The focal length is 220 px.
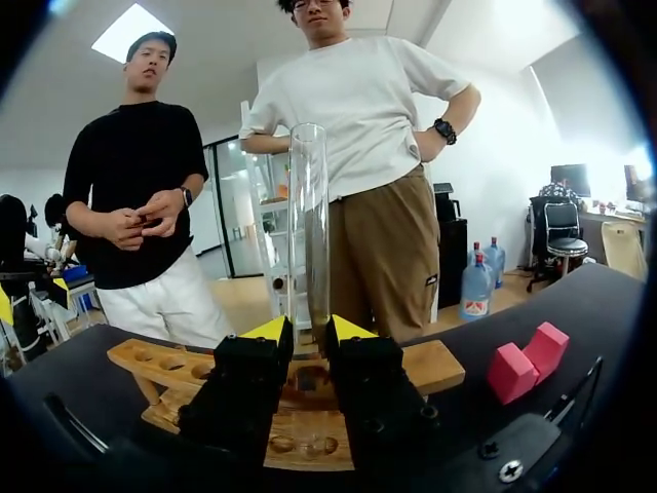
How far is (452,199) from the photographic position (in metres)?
1.583

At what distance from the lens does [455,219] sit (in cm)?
148.0

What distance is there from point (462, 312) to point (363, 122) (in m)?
1.460

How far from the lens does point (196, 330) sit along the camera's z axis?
0.510m

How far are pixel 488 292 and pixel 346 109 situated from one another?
4.589ft

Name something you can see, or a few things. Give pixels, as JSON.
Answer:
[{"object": "clear glass test tube", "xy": [309, 216]}, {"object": "light wooden tube rack", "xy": [436, 364]}]

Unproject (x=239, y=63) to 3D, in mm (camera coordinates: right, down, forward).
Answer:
(-755, -1754, 1519)

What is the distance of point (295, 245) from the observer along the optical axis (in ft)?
0.306

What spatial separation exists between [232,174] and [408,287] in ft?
10.527

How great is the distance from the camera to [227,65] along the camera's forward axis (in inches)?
59.58

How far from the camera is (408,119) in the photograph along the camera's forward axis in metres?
0.468

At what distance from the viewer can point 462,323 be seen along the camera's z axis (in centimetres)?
120.2

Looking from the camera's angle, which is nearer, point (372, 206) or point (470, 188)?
point (372, 206)

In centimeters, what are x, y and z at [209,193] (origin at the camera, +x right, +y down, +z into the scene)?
(-176.7, -77.2, 326.9)

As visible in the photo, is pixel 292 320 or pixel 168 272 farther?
pixel 168 272

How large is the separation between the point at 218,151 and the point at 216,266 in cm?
194.7

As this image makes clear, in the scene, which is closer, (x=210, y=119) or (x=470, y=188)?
(x=470, y=188)

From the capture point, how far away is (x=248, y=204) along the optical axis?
3139 millimetres
